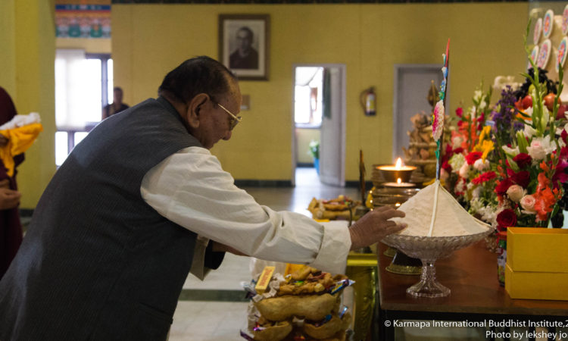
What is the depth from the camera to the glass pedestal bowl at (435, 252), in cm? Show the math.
Opposite edges: (382, 241), (488, 235)
Actual size parallel to the image plane ≈ 31.3 cm
Apparent size = sqrt((488 - 382)^2 + (241 - 235)^2) = 106 px
Focal length ≈ 640 px
Distance from the camera = focal length * actual size / apparent size = 640 * 31.3 / 106 = 189.0 cm
